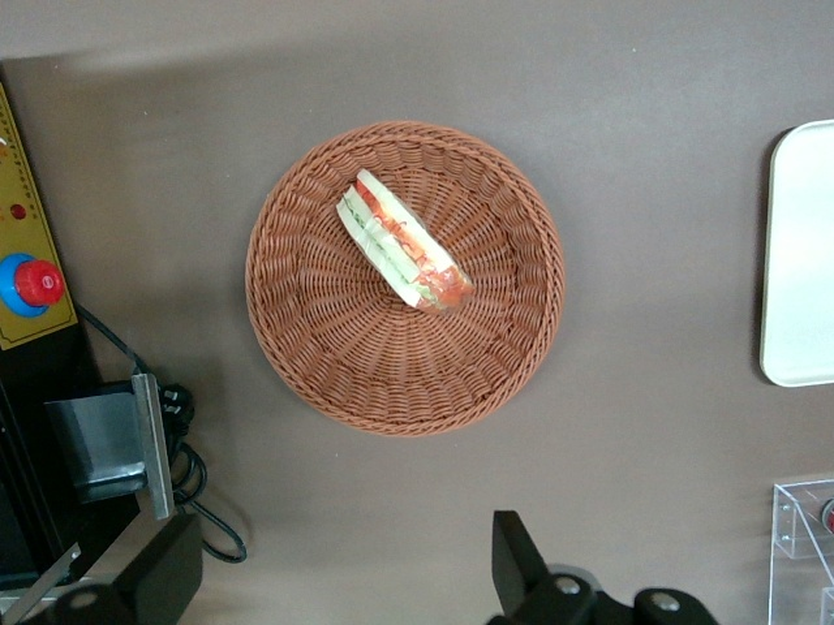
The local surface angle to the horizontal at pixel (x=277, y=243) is 61°.
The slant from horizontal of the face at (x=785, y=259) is 2°.
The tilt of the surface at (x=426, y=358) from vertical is 89°.
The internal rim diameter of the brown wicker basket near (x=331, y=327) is 27.4 centimeters.
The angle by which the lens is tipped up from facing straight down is 14°.
